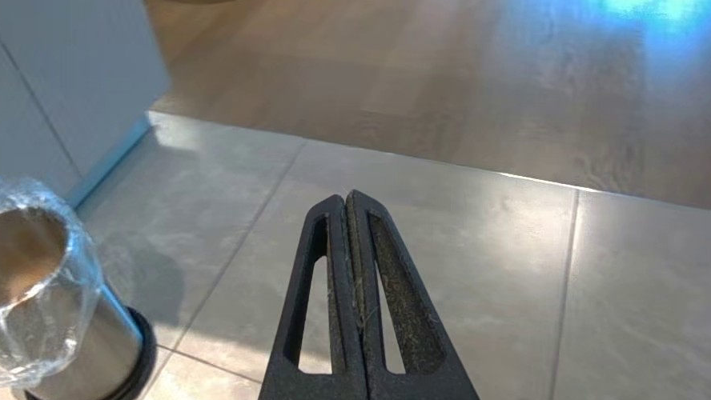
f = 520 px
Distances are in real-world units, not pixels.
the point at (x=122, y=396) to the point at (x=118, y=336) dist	103 mm
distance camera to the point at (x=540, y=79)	1318 mm
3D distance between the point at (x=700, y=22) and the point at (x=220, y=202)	1333 mm
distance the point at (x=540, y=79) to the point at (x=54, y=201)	1117 mm
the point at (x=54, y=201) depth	692 mm
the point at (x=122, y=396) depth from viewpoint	754 mm
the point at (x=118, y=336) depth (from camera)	736 mm
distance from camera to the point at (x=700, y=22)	1456 mm
